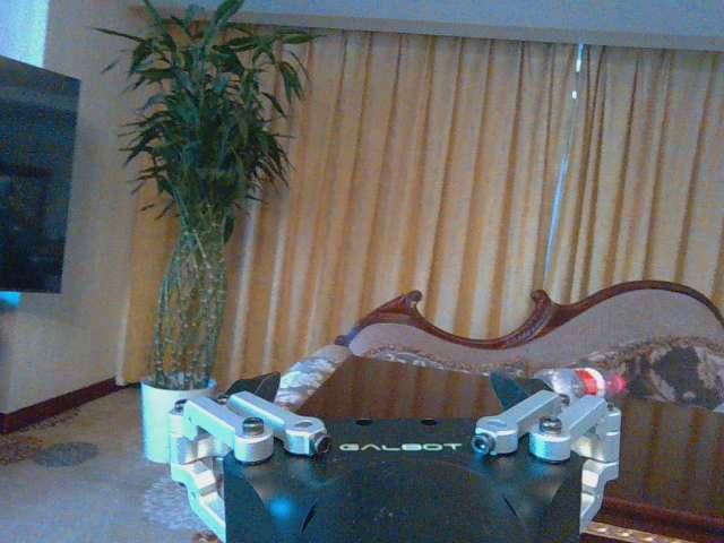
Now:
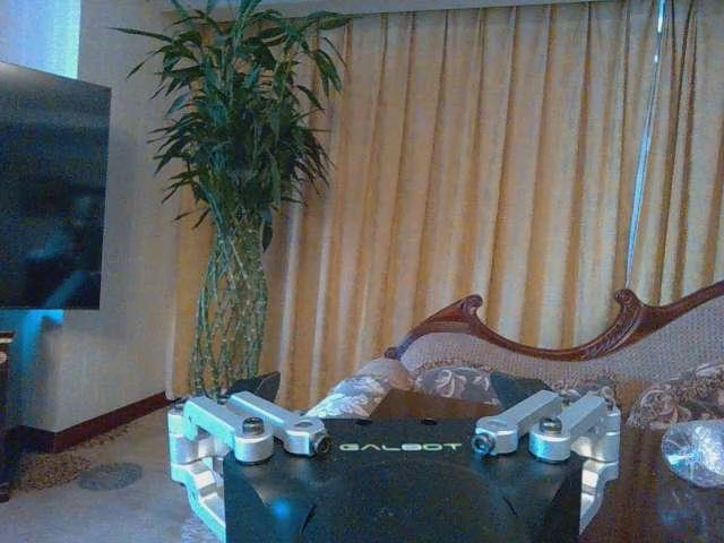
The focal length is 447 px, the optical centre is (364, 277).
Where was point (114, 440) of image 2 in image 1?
[67, 422]
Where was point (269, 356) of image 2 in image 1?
[225, 343]
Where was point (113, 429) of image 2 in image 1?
[65, 411]
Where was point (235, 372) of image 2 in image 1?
[194, 356]
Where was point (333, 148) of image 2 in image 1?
[292, 152]
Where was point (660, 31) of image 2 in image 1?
[578, 72]
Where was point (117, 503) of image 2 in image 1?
[76, 477]
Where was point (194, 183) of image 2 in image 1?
[159, 177]
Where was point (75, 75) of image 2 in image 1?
[40, 62]
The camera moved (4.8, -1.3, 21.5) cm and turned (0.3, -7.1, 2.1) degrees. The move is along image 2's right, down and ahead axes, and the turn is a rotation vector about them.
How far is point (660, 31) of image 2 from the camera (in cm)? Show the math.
Same point in image 1: (578, 72)
Lens distortion: small
Corrected for the turn = (578, 72) rotated by (-0.3, 7.1, -2.1) degrees = (642, 51)
Shift in y = 51 - 31 = 20 px
Pixels from centre = 51 - 277 = -226 px
Depth = (focal length * move down - pixels from centre * move ahead) / shift = (447 * (-1.3) - (-226) * 21.5) / 20 = (-581.1 - (-4859)) / 20 = 4277.9 / 20 = 213.9 cm
